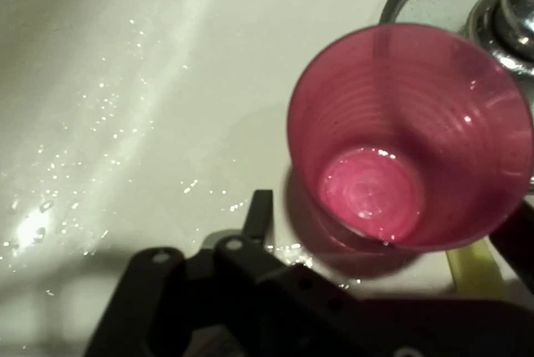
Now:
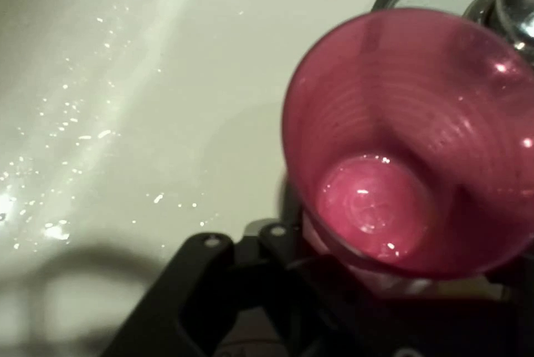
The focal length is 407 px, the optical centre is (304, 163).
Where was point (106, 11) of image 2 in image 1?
[137, 14]
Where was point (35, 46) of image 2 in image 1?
[75, 47]
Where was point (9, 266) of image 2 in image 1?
[59, 248]
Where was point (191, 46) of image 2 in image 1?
[216, 45]
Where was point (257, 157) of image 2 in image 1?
[281, 147]
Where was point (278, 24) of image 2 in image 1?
[297, 23]
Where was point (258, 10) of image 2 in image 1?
[277, 10]
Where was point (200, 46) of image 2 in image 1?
[224, 45]
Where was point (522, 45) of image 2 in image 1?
[526, 39]
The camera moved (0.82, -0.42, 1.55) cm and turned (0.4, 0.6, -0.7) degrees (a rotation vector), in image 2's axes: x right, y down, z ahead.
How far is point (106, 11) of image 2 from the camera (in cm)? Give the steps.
In image 1: (137, 14)
Lens distortion: small
Without the rotation = (137, 14) rotated by (-0.4, -0.6, 0.7) degrees = (134, 15)
Disparity in x = 134 - 106 = 28 px
Pixels from centre = 134 - 304 = -170 px
Depth = (focal length · move right - pixels from centre · move ahead) / disparity = (407 · 0.82 - (-170) · 1.55) / 28 = (333.74 - (-263.5)) / 28 = 597.24 / 28 = 21.3 cm
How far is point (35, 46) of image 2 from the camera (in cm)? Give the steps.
In image 1: (75, 47)
Lens distortion: small
Without the rotation = (75, 47) rotated by (-0.4, -0.6, 0.7) degrees = (71, 47)
Disparity in x = 71 - 35 = 36 px
Pixels from centre = 71 - 304 = -233 px
Depth = (focal length · move right - pixels from centre · move ahead) / disparity = (407 · 0.82 - (-233) · 1.55) / 36 = (333.74 - (-361.15)) / 36 = 694.89 / 36 = 19.3 cm
